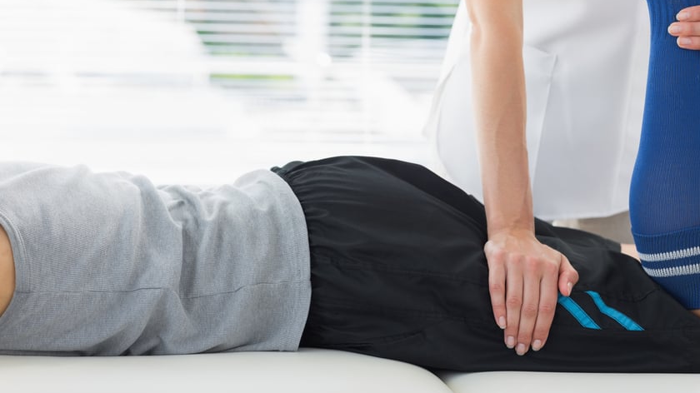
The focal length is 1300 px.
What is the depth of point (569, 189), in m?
1.724
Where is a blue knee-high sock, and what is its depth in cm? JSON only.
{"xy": [690, 172], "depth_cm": 135.9}
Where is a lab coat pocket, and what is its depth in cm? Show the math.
Pixel: (537, 98)
Endpoints: (533, 186), (540, 50)
Size in pixels = √((540 − 533)² + (186 − 50)²) = 136 px
True size ≈ 17.9 cm
Depth = focal length × true size ÷ size in pixels = 1300 × 17.9 ÷ 136 = 171.1 cm
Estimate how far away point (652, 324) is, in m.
1.334
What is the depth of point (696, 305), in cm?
137.3
